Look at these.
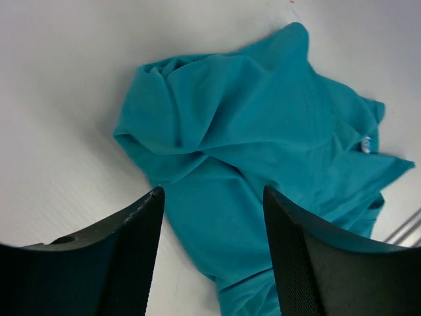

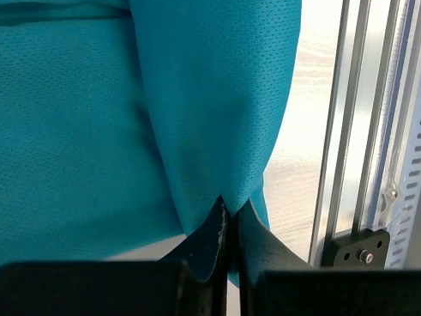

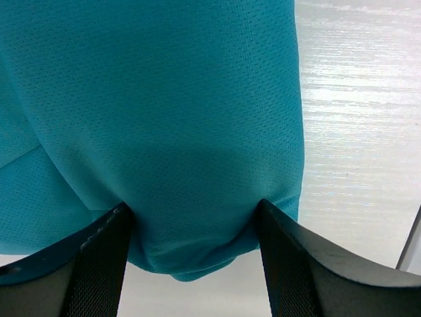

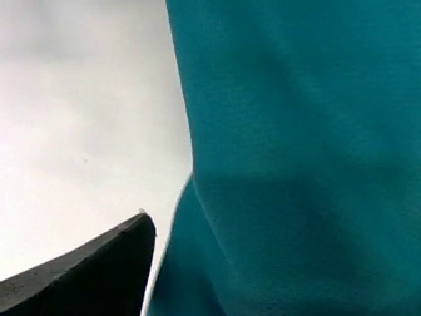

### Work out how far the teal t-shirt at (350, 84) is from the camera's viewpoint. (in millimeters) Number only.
86

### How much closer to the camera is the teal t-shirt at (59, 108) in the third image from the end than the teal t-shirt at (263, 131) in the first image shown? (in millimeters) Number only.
112

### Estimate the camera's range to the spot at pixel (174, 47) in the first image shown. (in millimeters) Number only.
245

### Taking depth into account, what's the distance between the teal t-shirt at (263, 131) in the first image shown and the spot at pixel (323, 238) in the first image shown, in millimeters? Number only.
177

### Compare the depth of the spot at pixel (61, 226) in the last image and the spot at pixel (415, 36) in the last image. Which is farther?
spot at pixel (61, 226) in the last image

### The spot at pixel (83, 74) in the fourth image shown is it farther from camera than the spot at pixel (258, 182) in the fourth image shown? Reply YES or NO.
YES

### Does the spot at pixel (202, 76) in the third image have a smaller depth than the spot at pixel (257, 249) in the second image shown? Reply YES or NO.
NO

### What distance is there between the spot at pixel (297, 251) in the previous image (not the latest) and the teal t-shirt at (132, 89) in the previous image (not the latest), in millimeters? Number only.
77

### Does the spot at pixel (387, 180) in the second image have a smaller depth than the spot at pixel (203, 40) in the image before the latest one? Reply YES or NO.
NO

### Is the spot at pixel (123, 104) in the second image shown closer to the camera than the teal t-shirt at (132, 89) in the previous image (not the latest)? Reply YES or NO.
NO

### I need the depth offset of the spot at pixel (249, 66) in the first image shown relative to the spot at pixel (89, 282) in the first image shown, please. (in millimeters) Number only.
172

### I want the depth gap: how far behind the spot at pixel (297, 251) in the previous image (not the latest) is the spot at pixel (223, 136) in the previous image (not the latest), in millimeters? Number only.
37

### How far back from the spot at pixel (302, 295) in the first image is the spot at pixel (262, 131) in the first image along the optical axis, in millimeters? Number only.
163

